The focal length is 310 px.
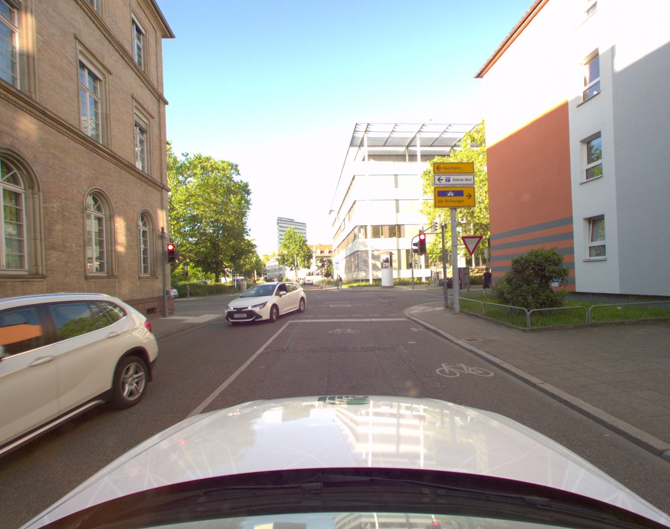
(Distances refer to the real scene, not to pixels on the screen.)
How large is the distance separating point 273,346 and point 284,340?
645 millimetres

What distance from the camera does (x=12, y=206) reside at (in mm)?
7565

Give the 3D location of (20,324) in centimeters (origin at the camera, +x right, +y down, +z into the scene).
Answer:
(-297, 56, 301)

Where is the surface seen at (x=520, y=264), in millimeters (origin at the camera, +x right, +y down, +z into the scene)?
(5197, -1, 8740)

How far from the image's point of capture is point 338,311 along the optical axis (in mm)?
13802

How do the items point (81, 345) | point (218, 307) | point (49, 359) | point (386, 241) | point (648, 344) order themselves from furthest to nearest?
point (386, 241), point (218, 307), point (648, 344), point (81, 345), point (49, 359)

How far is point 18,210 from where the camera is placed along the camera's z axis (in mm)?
7821

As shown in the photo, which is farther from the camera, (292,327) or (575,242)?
(575,242)

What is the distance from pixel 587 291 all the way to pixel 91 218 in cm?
1707

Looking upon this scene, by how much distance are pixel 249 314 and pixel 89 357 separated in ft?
25.7

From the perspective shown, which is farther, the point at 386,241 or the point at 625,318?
the point at 386,241

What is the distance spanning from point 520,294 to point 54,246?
12.7 m

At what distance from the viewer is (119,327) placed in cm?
405

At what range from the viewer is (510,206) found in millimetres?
15390

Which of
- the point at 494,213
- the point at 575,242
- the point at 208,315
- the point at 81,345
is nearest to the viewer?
the point at 81,345

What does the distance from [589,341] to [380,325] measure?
5.37 m

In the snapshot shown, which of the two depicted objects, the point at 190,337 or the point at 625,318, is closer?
the point at 625,318

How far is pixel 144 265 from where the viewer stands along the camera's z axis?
1379 cm

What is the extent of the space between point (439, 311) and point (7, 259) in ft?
41.9

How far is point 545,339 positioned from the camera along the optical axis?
6.48 metres

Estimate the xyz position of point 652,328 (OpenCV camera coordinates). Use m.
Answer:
(6.90, 1.39, 6.69)

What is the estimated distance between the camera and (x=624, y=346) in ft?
18.2

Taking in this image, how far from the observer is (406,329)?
9.20 metres
